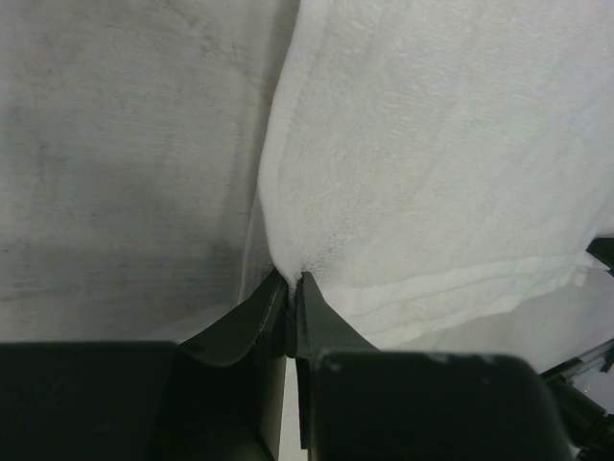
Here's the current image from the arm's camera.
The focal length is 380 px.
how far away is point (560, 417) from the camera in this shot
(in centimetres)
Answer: 46.9cm
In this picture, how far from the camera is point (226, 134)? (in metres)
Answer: 0.115m
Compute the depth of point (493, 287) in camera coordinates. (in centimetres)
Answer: 26.6cm
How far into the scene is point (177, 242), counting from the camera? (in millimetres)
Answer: 122mm
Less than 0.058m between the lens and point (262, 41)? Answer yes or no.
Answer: no
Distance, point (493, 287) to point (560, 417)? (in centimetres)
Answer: 33.7cm
